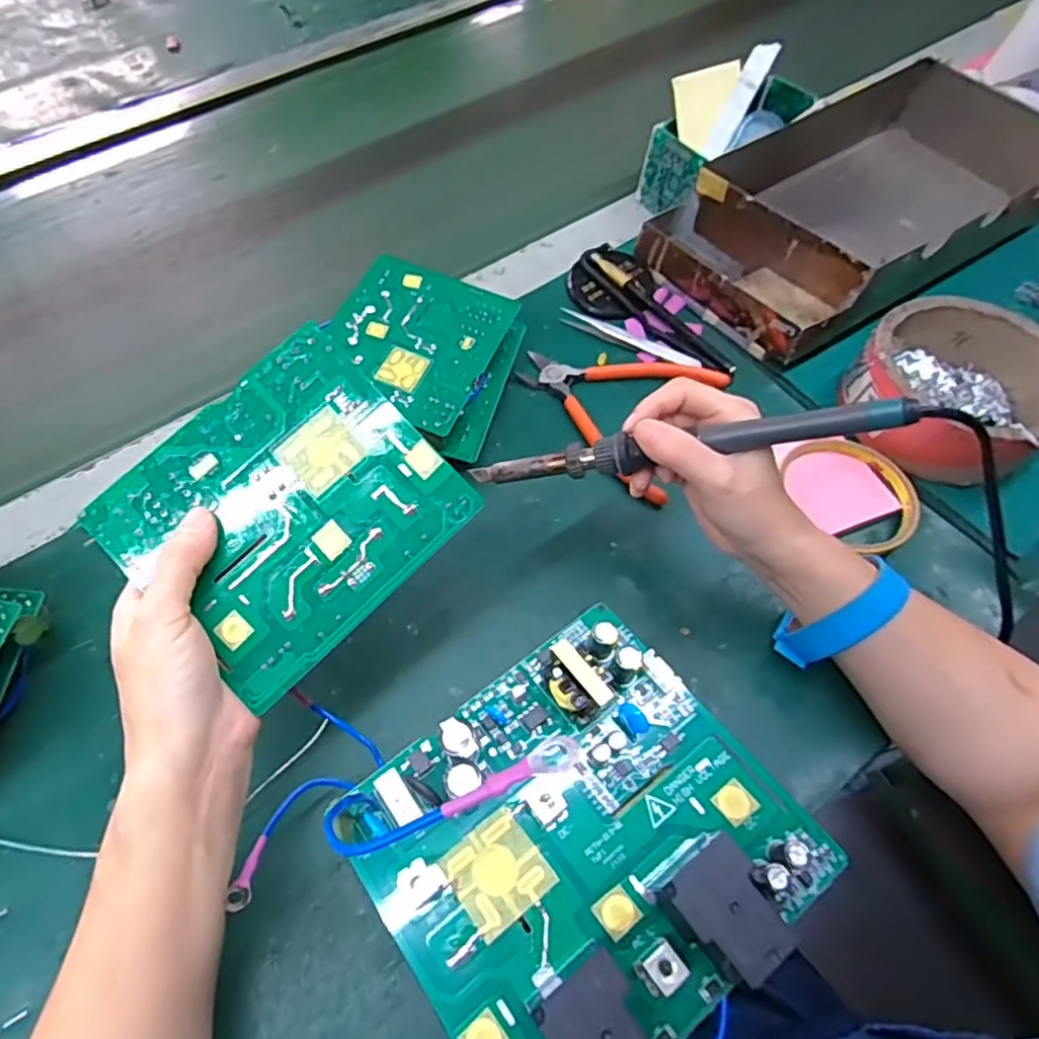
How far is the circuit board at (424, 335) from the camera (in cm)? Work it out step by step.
Edges: (347, 297), (483, 374)
Physical size across the line of sight: about 11.0 cm
Apparent size = sqrt((483 - 347)^2 + (374 - 297)^2) = 156 px
Focal length: about 630 px
Distance from the camera = focal length * physical size / apparent size = 630 * 11.0 / 156 = 44.4 cm
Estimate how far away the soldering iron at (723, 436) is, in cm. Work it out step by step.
Edges: (470, 475), (920, 417)
Physical size across the line of sight: about 23.0 cm
Apparent size = sqrt((920 - 470)^2 + (475 - 417)^2) = 454 px
Distance from the camera = focal length * physical size / apparent size = 630 * 23.0 / 454 = 31.9 cm
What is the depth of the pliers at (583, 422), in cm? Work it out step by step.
Edges: (519, 376), (730, 382)
Physical size across the line of sight: about 15.5 cm
Apparent size = sqrt((730 - 519)^2 + (382 - 376)^2) = 211 px
Distance from the camera = focal length * physical size / apparent size = 630 * 15.5 / 211 = 46.3 cm
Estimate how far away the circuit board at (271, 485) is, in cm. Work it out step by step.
Edges: (136, 585), (363, 373)
Physical size across the line of sight: about 13.4 cm
Apparent size = sqrt((363 - 136)^2 + (585 - 373)^2) = 311 px
Distance from the camera = focal length * physical size / apparent size = 630 * 13.4 / 311 = 27.1 cm
